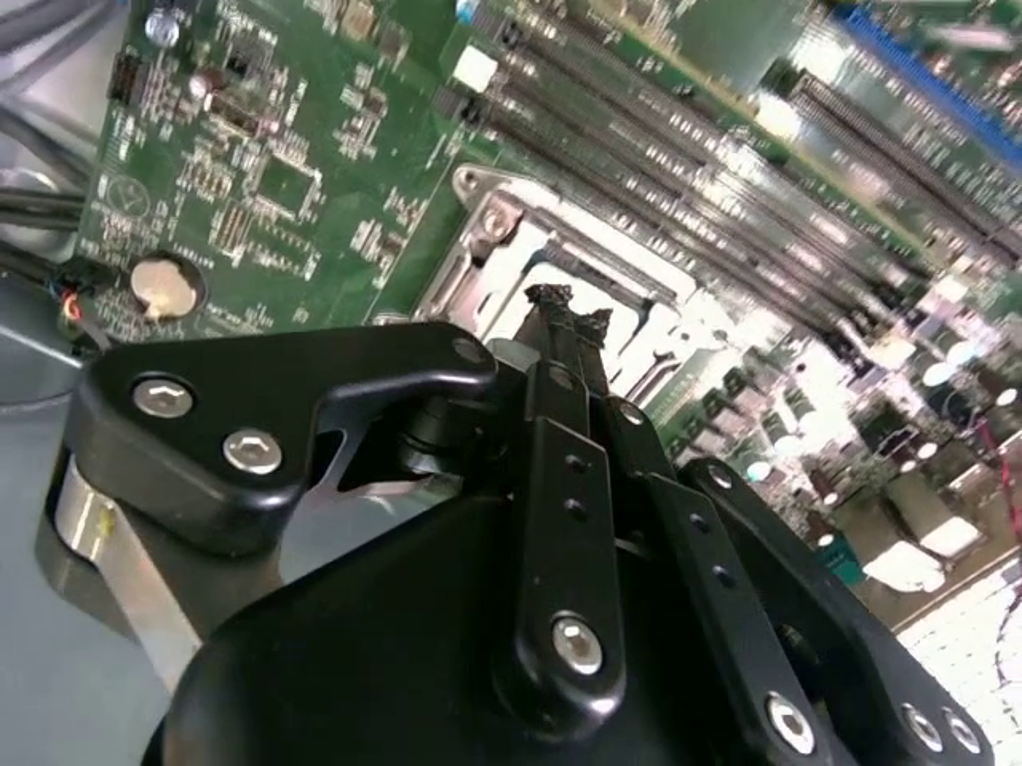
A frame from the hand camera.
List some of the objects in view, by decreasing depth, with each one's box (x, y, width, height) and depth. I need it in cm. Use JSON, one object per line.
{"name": "gray cable", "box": [0, 105, 91, 83], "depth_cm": 19.7}
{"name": "gray cable", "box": [75, 310, 38, 43], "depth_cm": 19.2}
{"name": "gray cable", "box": [10, 91, 91, 57], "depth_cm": 19.0}
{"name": "black memory slot", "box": [476, 104, 358, 231], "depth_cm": 18.0}
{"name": "green circuit board", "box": [78, 0, 944, 453], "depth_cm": 18.0}
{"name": "gray cable", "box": [0, 0, 120, 99], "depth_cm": 17.7}
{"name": "black memory slot", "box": [503, 81, 353, 233], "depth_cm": 17.5}
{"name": "black memory slot", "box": [505, 19, 370, 273], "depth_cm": 16.7}
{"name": "blue connector slot", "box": [832, 5, 190, 167], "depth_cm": 16.3}
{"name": "black memory slot", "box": [795, 73, 227, 189], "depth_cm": 16.3}

